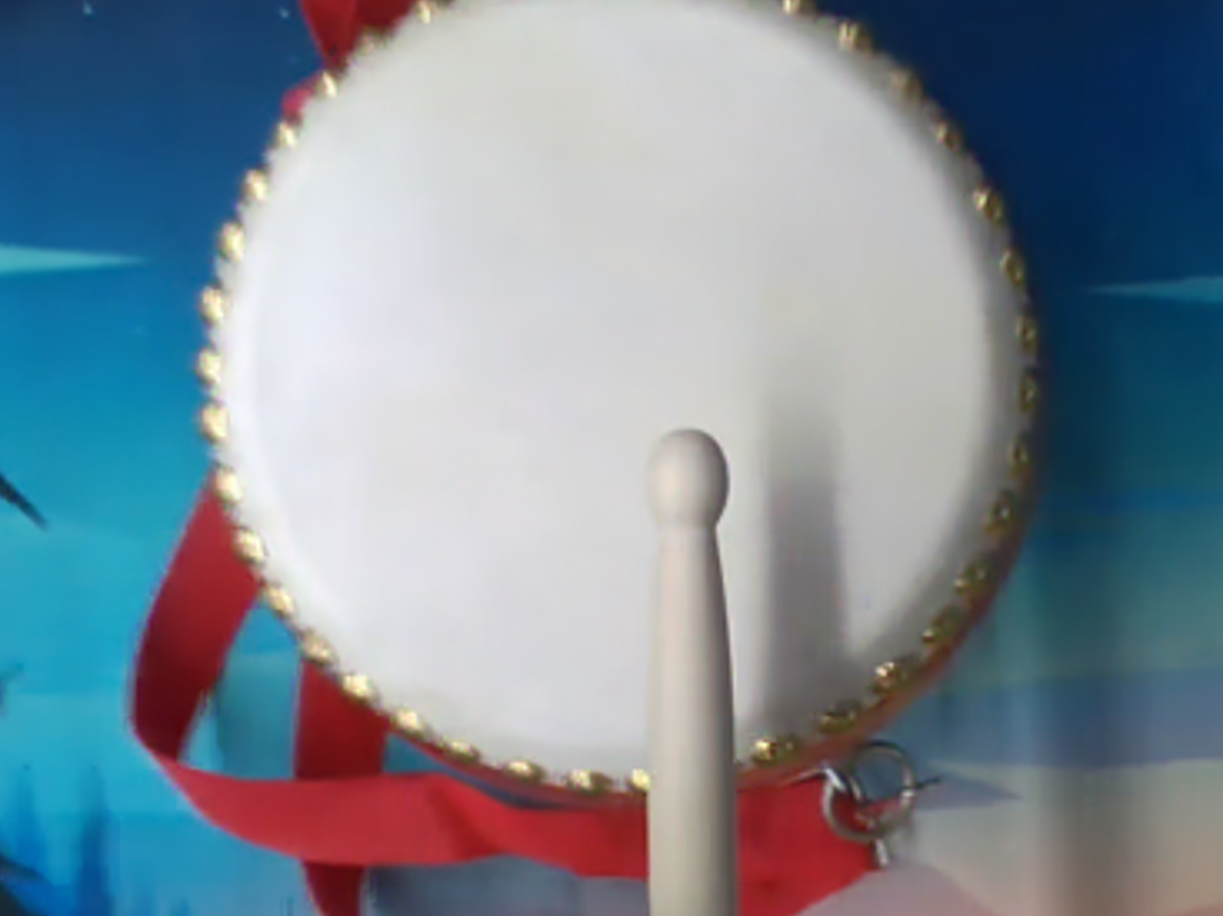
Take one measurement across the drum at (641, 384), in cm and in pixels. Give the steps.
Real size ≈ 16.3 cm
Endpoints: (208, 384), (1034, 384)
Size in pixels = 1034 − 208 = 826 px
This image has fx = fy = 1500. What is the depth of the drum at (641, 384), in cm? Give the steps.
Distance = focal length × real size / size in pixels = 1500 × 16.3 / 826 = 29.6 cm
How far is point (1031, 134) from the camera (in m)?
0.40
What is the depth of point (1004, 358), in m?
0.29
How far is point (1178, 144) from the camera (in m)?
0.40
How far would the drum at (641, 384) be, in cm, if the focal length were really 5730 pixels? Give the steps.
Distance = focal length × real size / size in pixels = 5730 × 16.3 / 826 = 113.1 cm
